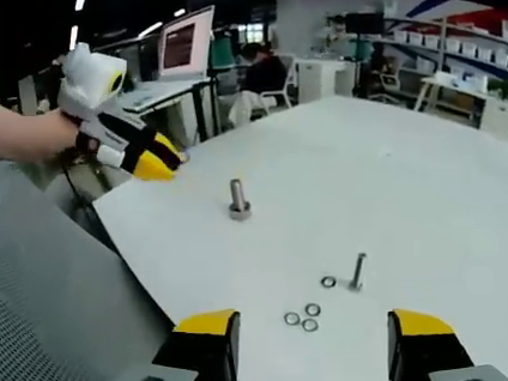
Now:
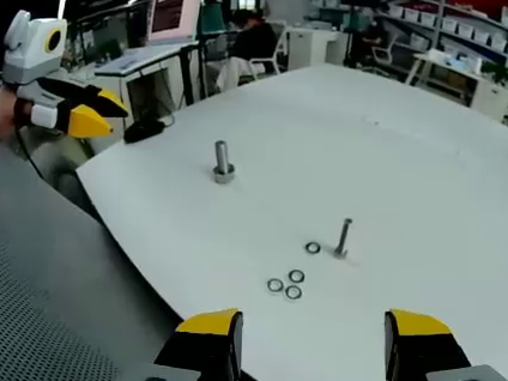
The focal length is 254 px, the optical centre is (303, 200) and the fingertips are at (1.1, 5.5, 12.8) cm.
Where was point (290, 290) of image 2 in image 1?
[306, 323]
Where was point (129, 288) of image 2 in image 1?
[146, 318]
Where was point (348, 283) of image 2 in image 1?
[363, 314]
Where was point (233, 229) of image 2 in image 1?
[249, 265]
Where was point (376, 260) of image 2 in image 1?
[391, 291]
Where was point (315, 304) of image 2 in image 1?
[331, 337]
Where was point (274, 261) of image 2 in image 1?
[291, 296]
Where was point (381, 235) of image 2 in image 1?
[395, 265]
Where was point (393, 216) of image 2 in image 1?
[407, 246]
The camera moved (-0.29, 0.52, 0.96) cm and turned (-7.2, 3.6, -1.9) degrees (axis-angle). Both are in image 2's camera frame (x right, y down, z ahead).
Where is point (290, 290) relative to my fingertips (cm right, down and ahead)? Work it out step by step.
Match in image 1: (306, 323)
Lens distortion: too large to triangulate
Depth by eye ~ 26.6 cm
Right of the camera ~ -1.4 cm
Down from the camera ~ 9.9 cm
Offset = (right, down, depth) - fingertips = (-1.4, 9.9, 26.6) - (1.1, 5.5, 12.8) = (-2.5, 4.4, 13.8) cm
Between the fingers? no
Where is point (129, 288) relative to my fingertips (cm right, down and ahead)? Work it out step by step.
Match in image 1: (146, 318)
Lens distortion: too large to triangulate
Depth by eye ~ 24.5 cm
Right of the camera ~ -21.4 cm
Down from the camera ~ 10.8 cm
Offset = (right, down, depth) - fingertips = (-21.4, 10.8, 24.5) - (1.1, 5.5, 12.8) = (-22.5, 5.3, 11.7) cm
Between the fingers? no
